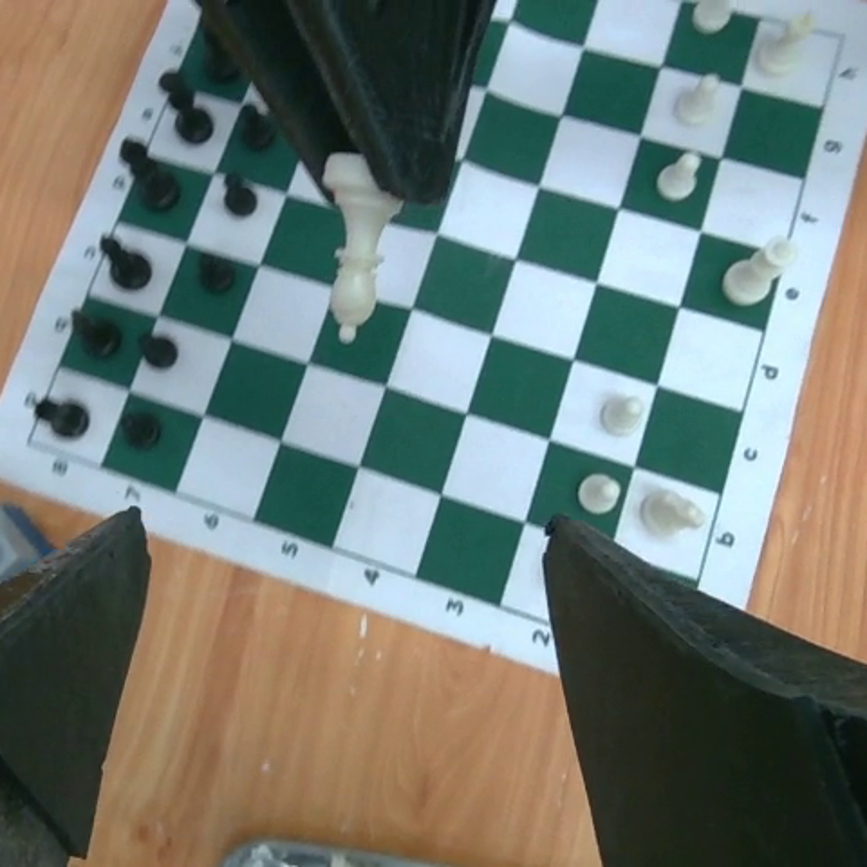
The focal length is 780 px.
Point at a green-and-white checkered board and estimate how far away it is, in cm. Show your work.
Pixel: (363, 465)
Edge pixels: (95, 180), (805, 361)
Apparent size = √((805 − 95)² + (361 − 180)²) = 733 px
Actual size ≈ 33.3 cm
Depth = focal length × actual size ÷ apparent size = 780 × 33.3 ÷ 733 = 35.4 cm
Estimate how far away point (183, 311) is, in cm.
35.9
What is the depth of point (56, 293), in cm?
36.6
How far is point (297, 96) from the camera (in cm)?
16.1
